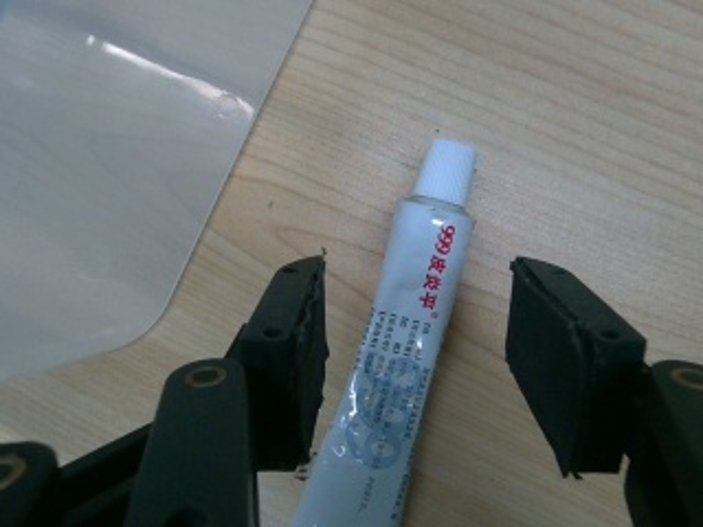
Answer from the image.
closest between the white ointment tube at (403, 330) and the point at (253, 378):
the point at (253, 378)
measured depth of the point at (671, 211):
132 millimeters
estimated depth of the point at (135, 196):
153 millimeters
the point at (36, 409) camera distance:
156 millimeters
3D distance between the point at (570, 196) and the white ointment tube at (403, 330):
64 millimeters
